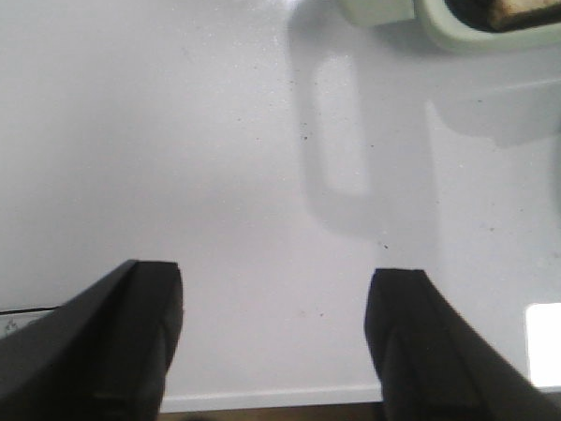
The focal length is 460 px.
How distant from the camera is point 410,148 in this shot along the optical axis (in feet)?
0.958

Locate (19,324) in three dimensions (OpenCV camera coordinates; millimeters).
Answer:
(-189, 83, 339)

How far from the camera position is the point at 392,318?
9.5cm

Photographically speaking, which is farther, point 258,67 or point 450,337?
point 258,67

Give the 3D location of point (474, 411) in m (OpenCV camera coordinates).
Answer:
(0.030, 0.031, 0.073)

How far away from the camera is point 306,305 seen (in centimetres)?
30.1

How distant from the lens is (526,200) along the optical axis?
0.914ft

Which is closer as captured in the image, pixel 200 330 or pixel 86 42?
pixel 200 330

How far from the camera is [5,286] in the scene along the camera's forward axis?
1.118 ft

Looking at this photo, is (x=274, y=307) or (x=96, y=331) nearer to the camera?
(x=96, y=331)

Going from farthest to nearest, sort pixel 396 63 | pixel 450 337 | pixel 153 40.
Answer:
pixel 153 40 → pixel 396 63 → pixel 450 337

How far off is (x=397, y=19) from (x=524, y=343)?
0.203 metres

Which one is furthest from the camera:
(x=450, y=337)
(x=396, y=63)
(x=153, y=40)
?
(x=153, y=40)

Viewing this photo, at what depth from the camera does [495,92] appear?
28.4 cm

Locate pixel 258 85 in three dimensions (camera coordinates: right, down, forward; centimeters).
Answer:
(-1.5, -8.5, 31.2)

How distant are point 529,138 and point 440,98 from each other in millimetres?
57

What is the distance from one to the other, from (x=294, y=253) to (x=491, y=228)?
0.122 m

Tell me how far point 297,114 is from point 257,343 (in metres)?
0.153

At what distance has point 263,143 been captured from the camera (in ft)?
1.014

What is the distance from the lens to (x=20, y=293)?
33.8cm

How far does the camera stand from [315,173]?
302mm

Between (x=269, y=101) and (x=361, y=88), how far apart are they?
62mm

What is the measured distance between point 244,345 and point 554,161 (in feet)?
0.733
